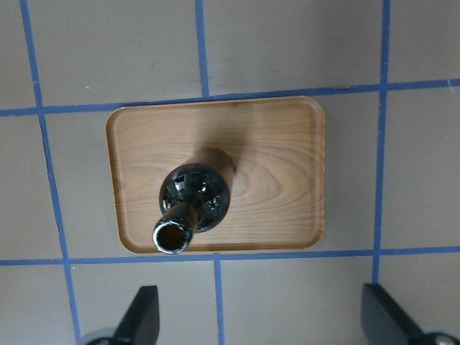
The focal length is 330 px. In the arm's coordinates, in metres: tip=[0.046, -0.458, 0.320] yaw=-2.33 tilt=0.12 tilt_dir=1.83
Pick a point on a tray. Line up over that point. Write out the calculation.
Tray: pixel (272, 136)
Where the gripper would land: (254, 166)
Error right in the picture ≈ 0.024 m
Error up in the picture ≈ 0.043 m
Picture right, in the arm's axes = (cos(yaw), sin(yaw)) = (cos(-2.33), sin(-2.33)) = (-0.688, -0.725)
Picture up, in the arm's axes = (-sin(yaw), cos(yaw)) = (0.725, -0.688)
Move = error right * picture right + error up * picture up = 0.024 * (-0.688, -0.725) + 0.043 * (0.725, -0.688) = (0.015, -0.047) m
Goal = tip + move = (0.046, -0.458) + (0.015, -0.047) = (0.061, -0.505) m
Distance to move = sqrt(0.015^2 + (-0.047)^2) = 0.049 m
Lined up before moving (within 0.02 m)? 0.049 >= 0.02, so no
